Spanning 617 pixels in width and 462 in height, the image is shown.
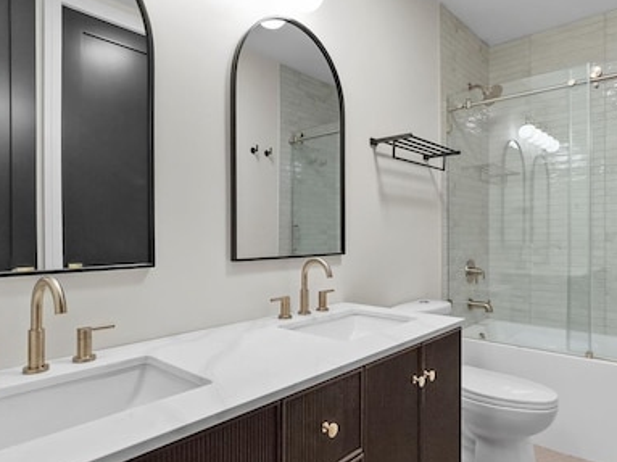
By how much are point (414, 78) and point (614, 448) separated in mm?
2138

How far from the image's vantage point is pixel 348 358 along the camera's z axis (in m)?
1.07

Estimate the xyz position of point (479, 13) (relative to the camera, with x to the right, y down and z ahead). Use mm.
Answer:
(1114, -1412, 2941)

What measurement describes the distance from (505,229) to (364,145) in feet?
4.41

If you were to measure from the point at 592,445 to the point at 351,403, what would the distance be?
1.85 meters

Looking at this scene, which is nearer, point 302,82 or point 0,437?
point 0,437

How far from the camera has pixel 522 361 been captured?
2468mm

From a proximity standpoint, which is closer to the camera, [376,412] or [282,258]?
[376,412]

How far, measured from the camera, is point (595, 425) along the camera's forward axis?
2.20 m

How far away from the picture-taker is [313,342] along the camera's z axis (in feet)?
4.01

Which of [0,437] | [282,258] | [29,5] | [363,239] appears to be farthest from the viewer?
[363,239]

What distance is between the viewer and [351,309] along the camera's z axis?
1.79 meters

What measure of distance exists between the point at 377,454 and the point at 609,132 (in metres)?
2.41

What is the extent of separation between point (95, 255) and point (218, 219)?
1.33 ft

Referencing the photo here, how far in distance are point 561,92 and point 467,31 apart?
2.79 feet

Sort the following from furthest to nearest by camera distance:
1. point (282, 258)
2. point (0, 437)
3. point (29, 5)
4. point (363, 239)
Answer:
point (363, 239), point (282, 258), point (29, 5), point (0, 437)

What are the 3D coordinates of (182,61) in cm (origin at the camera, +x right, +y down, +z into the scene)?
(-38, -51, 139)

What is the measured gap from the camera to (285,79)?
1724 mm

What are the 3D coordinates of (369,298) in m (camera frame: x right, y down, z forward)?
(0.29, 0.32, 2.12)

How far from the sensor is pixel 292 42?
176cm

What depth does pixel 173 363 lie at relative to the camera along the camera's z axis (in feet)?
3.42

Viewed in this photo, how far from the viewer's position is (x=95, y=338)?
3.80 ft

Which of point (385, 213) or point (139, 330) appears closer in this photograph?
point (139, 330)
